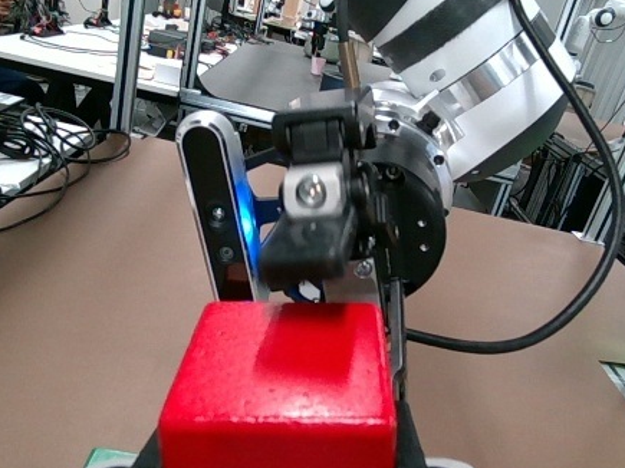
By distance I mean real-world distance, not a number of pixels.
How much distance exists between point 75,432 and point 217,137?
402 mm

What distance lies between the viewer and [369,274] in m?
0.23

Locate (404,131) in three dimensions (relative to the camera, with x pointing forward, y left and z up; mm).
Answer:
(323, -54, 60)

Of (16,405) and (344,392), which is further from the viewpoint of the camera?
(16,405)

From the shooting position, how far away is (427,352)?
0.76 meters

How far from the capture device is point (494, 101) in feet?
1.09

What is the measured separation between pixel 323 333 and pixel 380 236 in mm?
87

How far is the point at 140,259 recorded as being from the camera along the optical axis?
80.8 centimetres

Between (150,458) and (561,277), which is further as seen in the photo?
(561,277)

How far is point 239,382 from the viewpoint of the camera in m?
0.12

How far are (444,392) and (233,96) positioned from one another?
1.56 meters

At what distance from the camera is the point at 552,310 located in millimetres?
968

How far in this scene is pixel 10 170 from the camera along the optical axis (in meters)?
1.00

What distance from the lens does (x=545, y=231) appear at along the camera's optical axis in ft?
4.57

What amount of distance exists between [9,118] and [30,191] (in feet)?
0.99

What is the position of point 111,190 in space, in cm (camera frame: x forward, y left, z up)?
(101.4, 36.4, 8.0)

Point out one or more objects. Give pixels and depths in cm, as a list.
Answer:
- block (280,445): 11.2 cm

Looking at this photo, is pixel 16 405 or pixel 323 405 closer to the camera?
pixel 323 405
